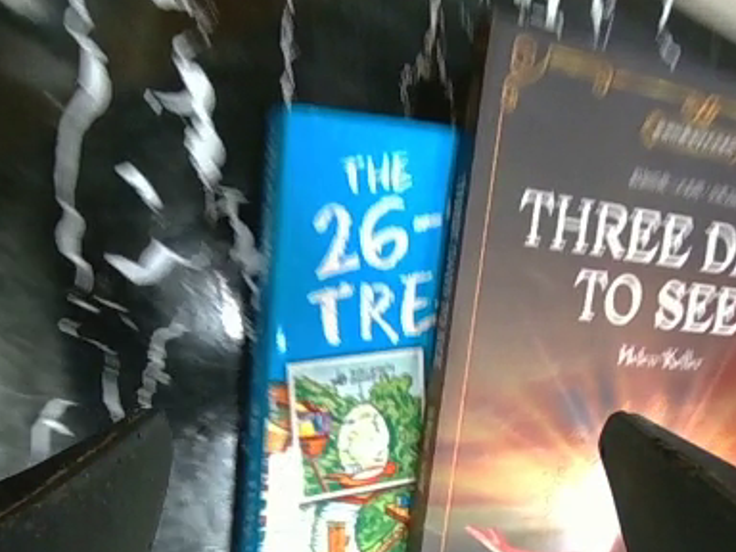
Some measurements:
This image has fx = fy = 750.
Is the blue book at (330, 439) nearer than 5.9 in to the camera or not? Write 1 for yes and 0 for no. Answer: 0
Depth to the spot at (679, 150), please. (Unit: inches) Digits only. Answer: 8.6
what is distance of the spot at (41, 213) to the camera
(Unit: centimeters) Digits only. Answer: 19.4
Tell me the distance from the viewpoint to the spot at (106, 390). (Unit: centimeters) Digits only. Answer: 20.1
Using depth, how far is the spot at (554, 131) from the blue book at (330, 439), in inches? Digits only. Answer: 4.1
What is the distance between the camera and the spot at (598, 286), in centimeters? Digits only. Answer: 21.2
